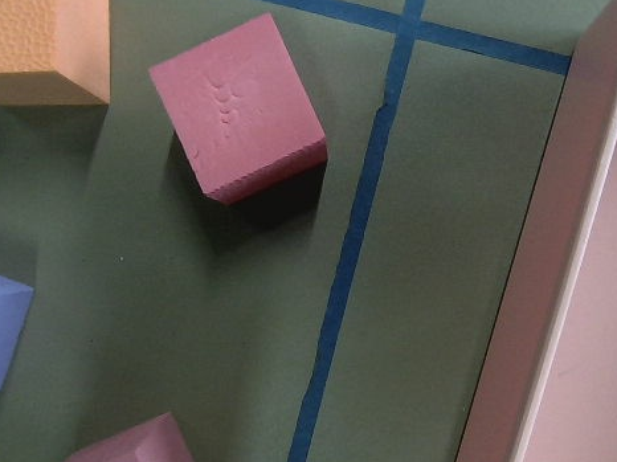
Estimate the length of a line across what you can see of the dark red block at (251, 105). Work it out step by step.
Physical span ≈ 6.1 cm
Edges: (179, 139), (302, 83)
Span in the image = √((302 − 179)² + (139 − 83)²) = 135 px
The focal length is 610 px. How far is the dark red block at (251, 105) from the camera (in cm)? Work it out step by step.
Depth = focal length × physical span / span in the image = 610 × 6.1 / 135 = 27.6 cm
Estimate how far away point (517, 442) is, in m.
0.24
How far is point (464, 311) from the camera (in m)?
0.33
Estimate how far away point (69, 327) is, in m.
0.34
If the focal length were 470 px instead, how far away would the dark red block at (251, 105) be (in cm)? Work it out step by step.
Depth = focal length × physical span / span in the image = 470 × 6.1 / 135 = 21.2 cm
